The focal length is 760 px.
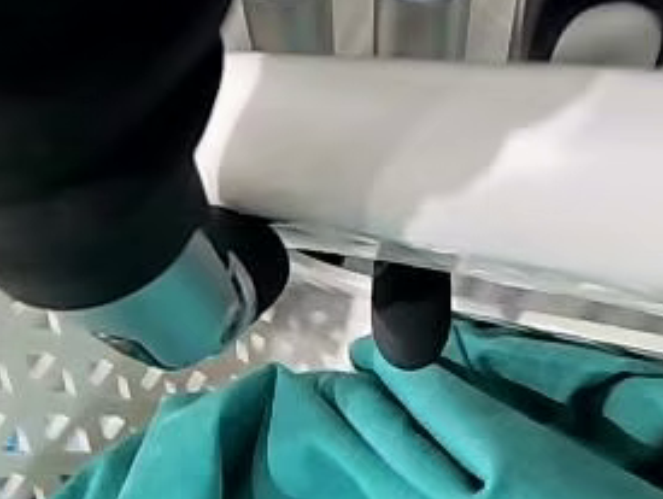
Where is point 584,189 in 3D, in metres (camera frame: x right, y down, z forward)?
(0.027, -0.006, 0.081)

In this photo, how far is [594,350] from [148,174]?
0.115m

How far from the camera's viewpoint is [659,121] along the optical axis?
7.5 cm

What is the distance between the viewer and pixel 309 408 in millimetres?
158

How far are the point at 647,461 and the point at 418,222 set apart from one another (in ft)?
0.276

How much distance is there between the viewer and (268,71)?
10.5 cm

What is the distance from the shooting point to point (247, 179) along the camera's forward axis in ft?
0.350

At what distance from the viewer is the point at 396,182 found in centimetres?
9.5

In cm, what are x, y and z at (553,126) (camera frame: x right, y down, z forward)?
(2.4, -1.3, 8.3)

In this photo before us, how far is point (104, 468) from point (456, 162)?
111 mm

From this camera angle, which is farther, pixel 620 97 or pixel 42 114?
pixel 620 97

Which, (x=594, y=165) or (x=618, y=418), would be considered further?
(x=618, y=418)

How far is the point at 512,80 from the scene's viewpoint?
8.6 centimetres

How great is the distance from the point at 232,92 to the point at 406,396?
2.97 inches

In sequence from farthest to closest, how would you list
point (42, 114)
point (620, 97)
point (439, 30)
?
point (439, 30)
point (620, 97)
point (42, 114)

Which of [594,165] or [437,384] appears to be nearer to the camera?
[594,165]

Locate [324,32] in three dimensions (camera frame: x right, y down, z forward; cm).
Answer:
(-0.1, -3.6, 13.0)

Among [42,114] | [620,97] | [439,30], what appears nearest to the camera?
[42,114]

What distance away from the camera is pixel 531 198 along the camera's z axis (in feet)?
0.279

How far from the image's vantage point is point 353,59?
0.328 feet

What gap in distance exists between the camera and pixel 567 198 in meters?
0.082

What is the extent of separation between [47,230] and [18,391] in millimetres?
103
